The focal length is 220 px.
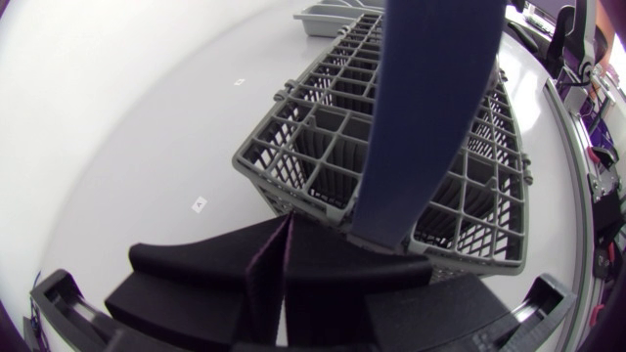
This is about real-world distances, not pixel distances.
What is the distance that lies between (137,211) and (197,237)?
0.121 m

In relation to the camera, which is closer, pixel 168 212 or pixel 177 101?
pixel 168 212

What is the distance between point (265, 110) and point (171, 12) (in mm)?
431

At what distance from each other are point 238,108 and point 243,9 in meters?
0.521

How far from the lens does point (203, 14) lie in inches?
19.28

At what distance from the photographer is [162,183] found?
260mm

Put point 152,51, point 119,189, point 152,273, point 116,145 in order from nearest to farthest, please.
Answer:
1. point 152,273
2. point 119,189
3. point 116,145
4. point 152,51

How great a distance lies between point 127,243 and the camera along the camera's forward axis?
0.209 meters

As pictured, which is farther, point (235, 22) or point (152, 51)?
point (235, 22)

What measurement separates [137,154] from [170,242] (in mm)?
199

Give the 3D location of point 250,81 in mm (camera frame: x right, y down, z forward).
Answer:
(-92, -135, 361)

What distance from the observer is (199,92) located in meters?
0.376

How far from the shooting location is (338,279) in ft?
0.134

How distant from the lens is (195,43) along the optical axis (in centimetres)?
51.3

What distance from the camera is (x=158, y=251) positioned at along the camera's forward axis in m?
0.043

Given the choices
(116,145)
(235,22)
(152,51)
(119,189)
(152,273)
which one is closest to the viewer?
(152,273)

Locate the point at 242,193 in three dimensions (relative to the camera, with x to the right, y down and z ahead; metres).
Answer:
(-0.067, 0.037, 0.233)

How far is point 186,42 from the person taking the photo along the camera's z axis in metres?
0.486

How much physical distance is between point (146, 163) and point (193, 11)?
1.481 ft

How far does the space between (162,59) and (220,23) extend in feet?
0.724

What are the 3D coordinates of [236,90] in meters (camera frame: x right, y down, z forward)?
(-0.115, -0.118, 0.353)

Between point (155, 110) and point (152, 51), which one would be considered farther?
point (152, 51)

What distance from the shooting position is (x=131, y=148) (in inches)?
12.68
